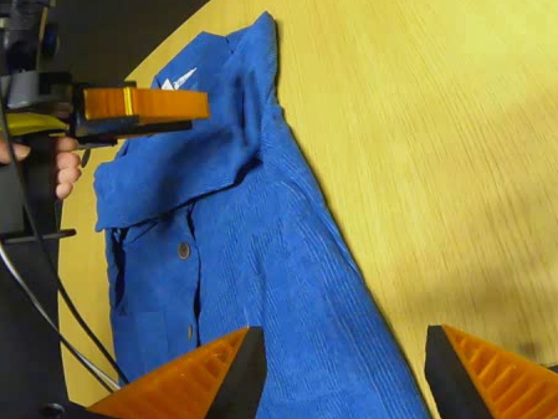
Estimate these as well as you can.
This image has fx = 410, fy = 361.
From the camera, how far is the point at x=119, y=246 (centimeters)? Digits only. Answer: 55.9
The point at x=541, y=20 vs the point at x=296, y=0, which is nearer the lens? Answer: point at x=541, y=20
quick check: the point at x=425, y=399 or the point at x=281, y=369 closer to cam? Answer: point at x=425, y=399
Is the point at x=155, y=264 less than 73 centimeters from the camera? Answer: yes
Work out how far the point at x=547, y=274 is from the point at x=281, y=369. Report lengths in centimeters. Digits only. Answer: 22.5
